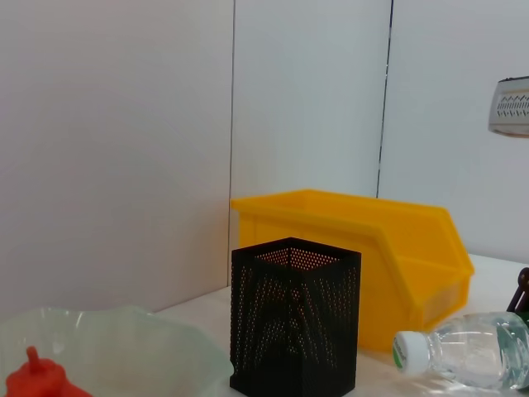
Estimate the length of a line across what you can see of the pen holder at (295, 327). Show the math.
Physical size ≈ 9.6 cm
Edges: (230, 316), (358, 318)
Size in the image = √((358 - 230)² + (318 - 316)²) = 128 px
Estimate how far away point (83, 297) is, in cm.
46.4
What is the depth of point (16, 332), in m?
0.365
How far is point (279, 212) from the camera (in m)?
0.494
